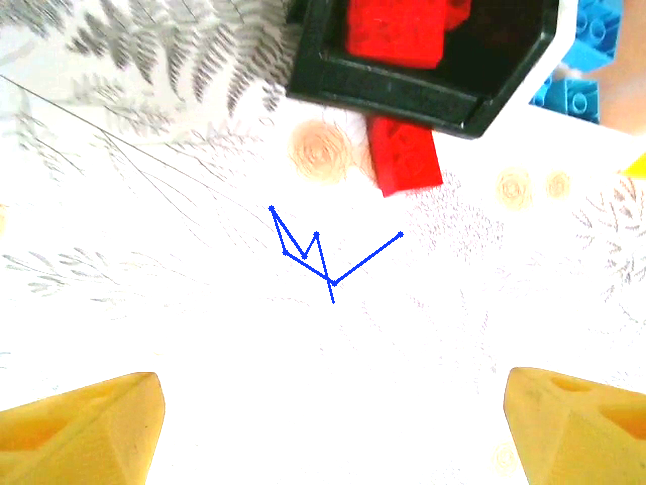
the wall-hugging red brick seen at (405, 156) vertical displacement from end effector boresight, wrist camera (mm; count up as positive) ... 17
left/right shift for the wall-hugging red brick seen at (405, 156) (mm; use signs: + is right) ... 44
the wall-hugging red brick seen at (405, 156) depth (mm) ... 229
